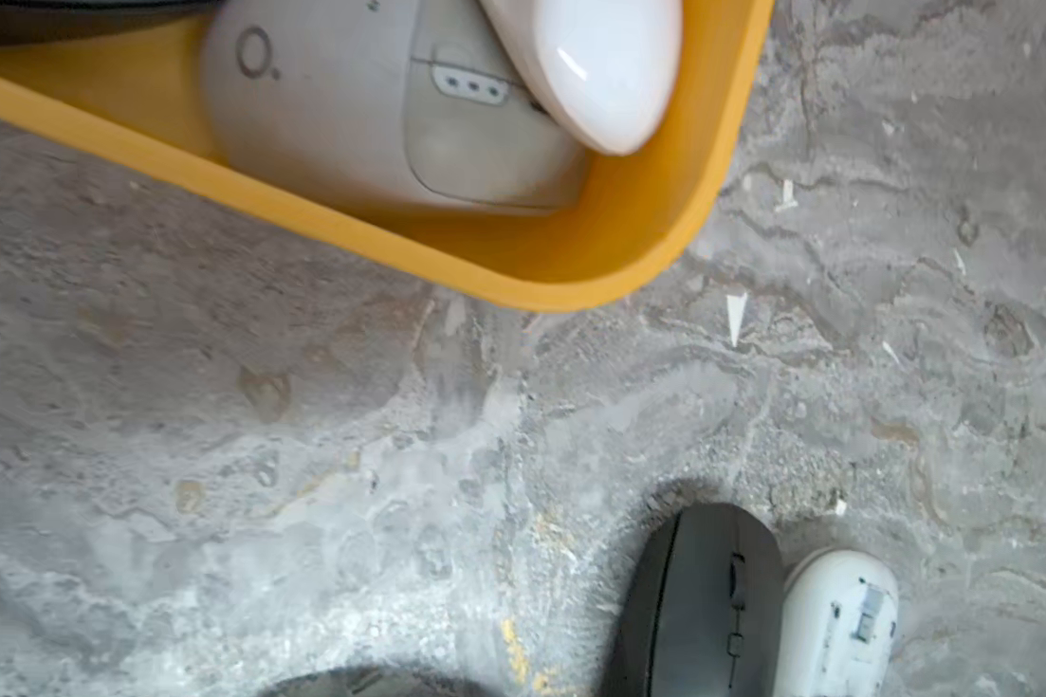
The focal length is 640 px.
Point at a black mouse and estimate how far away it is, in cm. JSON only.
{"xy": [690, 671], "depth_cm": 21.3}
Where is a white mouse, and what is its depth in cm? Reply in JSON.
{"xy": [375, 106], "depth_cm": 15.0}
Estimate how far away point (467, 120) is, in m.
0.157
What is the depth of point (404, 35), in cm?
14.8
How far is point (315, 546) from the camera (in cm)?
19.1
